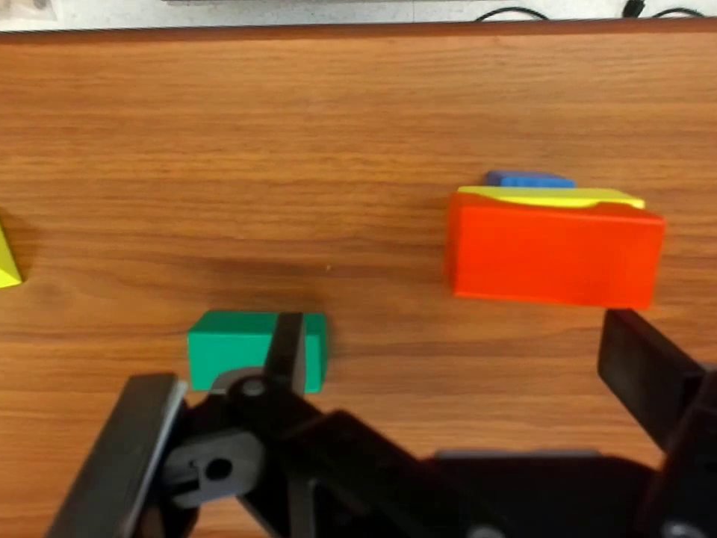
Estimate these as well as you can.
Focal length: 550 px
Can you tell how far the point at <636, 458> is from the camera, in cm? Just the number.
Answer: 28.8
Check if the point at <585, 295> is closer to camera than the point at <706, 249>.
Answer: Yes
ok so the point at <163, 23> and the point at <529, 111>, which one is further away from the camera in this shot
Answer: point at <163, 23>
